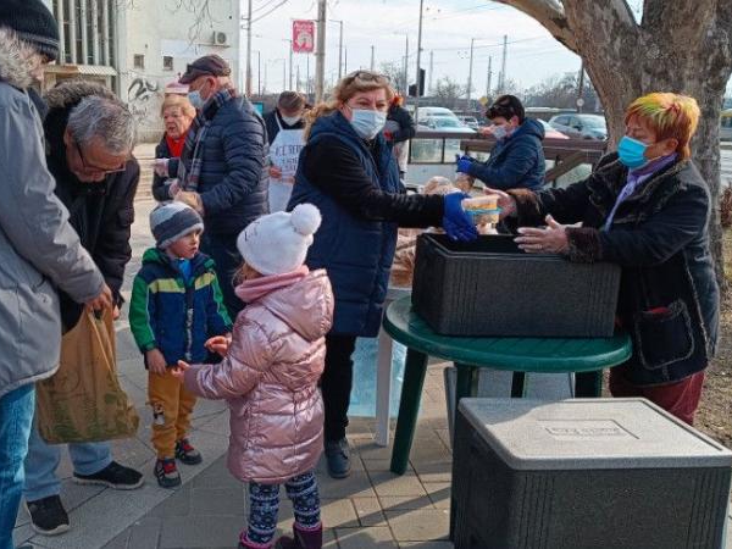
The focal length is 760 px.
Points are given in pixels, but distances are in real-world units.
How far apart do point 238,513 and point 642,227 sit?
72.4 inches

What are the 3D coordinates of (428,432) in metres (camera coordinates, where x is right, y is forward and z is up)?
(0.32, 3.88, -0.80)

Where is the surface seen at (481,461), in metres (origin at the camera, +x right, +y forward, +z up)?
(0.34, 2.24, -0.55)

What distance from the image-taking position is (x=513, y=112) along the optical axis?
198 inches

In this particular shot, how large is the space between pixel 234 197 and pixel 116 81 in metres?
26.4

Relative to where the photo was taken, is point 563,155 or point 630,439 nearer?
point 630,439

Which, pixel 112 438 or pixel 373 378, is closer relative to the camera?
pixel 112 438

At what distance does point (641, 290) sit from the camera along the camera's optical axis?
2.70m

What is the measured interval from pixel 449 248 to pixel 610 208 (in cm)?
63

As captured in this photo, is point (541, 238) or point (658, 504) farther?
point (541, 238)

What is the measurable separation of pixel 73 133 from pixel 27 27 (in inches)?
13.5

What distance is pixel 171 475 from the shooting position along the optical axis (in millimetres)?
3162

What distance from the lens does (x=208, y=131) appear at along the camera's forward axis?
12.2 feet

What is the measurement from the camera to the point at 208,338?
304 cm

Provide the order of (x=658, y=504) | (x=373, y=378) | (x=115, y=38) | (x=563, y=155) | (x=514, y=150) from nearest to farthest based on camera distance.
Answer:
(x=658, y=504)
(x=373, y=378)
(x=514, y=150)
(x=563, y=155)
(x=115, y=38)

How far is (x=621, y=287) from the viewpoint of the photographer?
9.10 feet

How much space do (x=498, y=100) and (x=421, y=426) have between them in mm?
2349

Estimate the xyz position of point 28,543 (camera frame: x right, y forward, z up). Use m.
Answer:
(-1.21, 2.69, -0.97)

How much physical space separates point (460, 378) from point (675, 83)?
11.8 ft

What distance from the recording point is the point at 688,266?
2655 mm

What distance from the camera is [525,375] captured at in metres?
3.42

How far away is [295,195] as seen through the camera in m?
3.13

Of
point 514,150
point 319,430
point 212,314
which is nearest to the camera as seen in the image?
point 319,430
